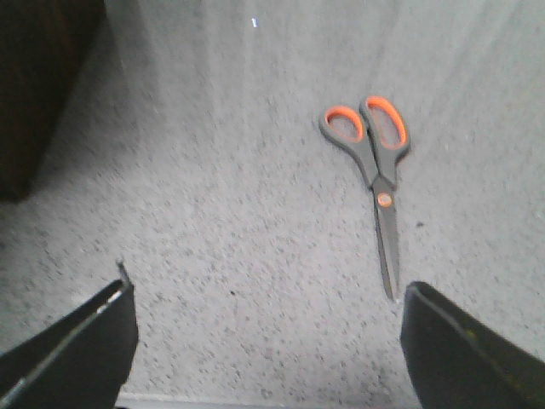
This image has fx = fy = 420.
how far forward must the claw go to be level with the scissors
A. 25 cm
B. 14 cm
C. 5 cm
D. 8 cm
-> A. 25 cm
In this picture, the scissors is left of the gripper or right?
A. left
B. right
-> B. right
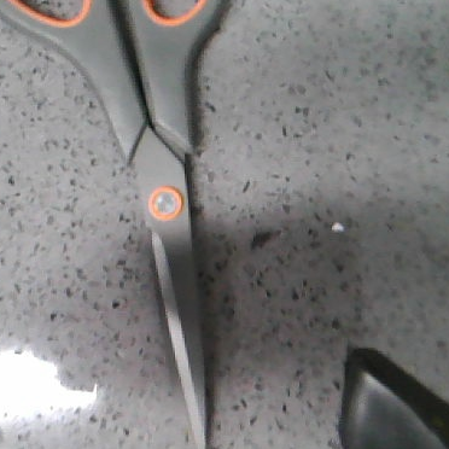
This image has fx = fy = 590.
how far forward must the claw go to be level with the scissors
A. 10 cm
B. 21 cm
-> A. 10 cm
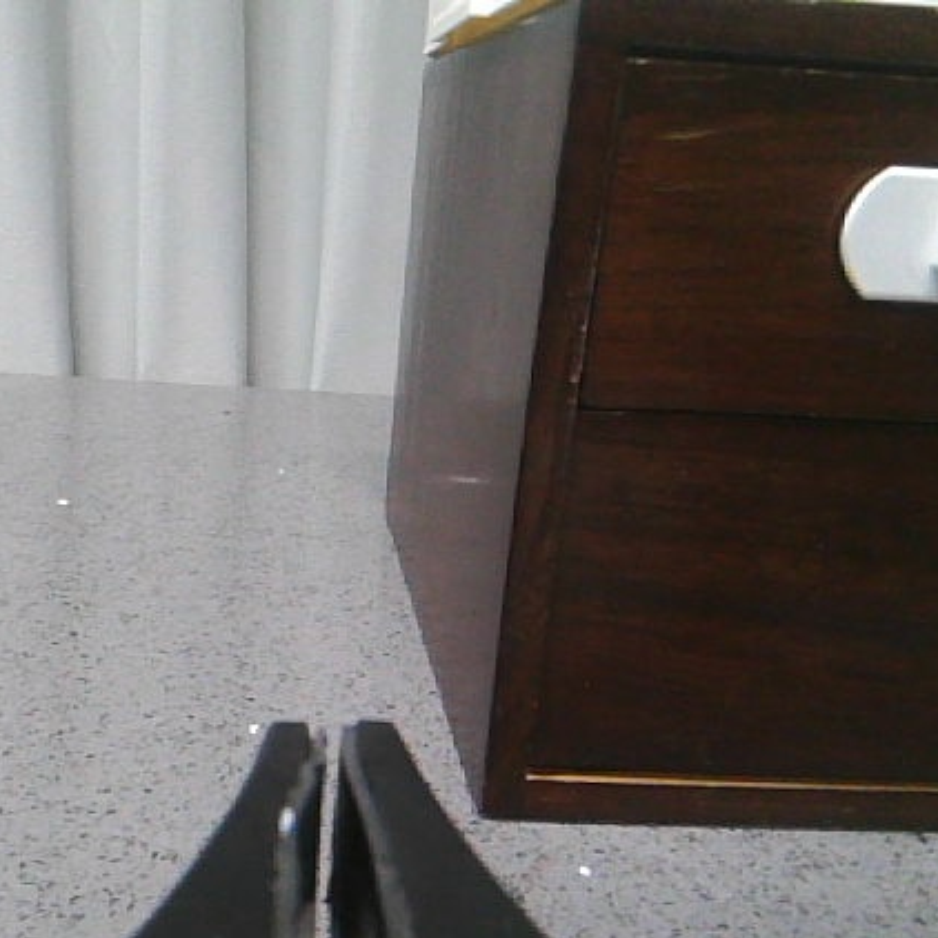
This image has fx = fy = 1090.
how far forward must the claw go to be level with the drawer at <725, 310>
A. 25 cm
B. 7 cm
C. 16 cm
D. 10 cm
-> C. 16 cm
